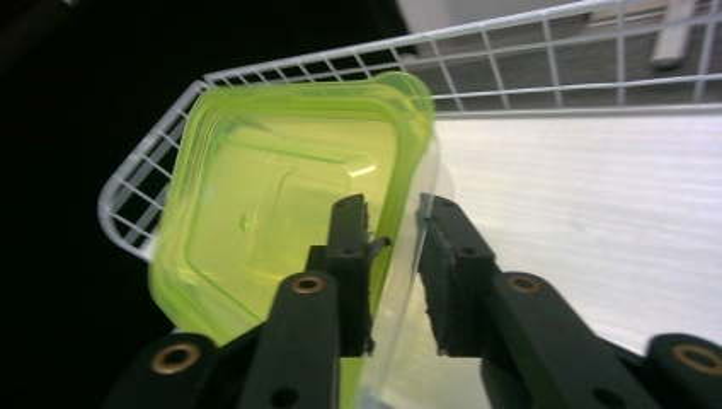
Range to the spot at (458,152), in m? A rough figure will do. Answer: 0.19 m.
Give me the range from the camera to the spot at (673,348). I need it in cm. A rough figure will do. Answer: 6 cm.
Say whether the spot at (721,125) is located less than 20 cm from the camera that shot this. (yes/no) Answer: Yes.
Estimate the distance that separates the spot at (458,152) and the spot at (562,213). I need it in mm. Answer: 63 mm.
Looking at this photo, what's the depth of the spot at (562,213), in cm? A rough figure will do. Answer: 15 cm.
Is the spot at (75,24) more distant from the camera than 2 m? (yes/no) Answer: No.
